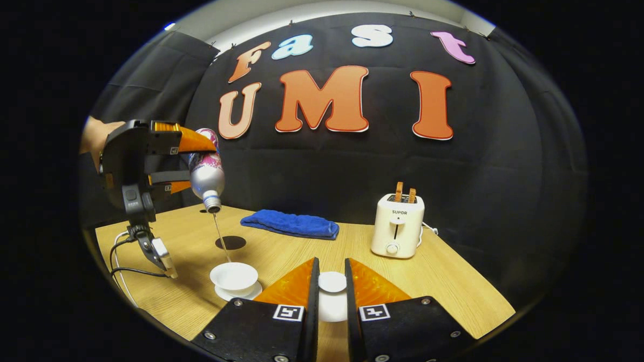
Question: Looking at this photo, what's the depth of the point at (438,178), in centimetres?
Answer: about 48.0 centimetres

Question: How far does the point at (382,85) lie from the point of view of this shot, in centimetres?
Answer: about 48.9 centimetres

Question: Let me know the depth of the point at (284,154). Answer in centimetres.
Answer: about 67.9 centimetres

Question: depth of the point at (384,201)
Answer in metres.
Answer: about 0.402 metres

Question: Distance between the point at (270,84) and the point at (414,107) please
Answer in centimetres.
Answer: about 62.3 centimetres

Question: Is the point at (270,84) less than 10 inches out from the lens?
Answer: no

